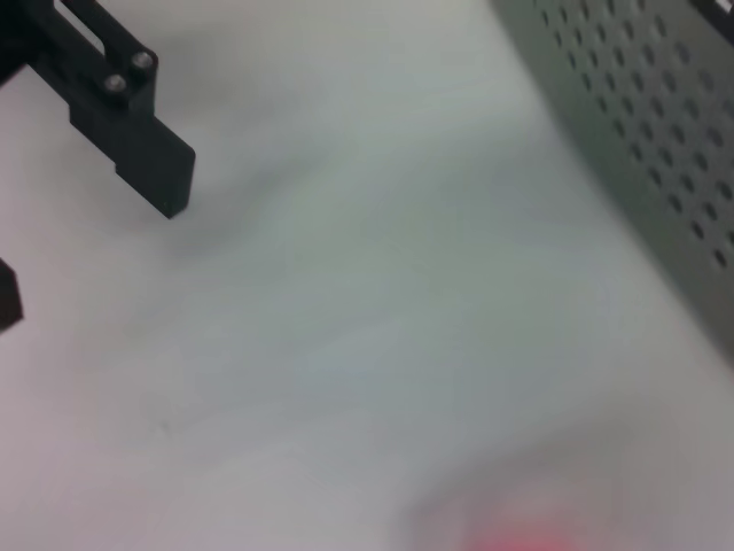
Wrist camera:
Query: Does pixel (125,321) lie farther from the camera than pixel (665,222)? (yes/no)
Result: yes
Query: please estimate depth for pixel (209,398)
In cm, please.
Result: 23.4
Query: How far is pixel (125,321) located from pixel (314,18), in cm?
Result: 15.5
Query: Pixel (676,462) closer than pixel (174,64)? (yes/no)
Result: yes
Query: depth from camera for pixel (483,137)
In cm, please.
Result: 27.2
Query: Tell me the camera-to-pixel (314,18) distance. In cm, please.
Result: 30.7
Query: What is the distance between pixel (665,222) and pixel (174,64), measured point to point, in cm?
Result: 20.9
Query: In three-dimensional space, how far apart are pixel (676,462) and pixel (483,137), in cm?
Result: 13.5
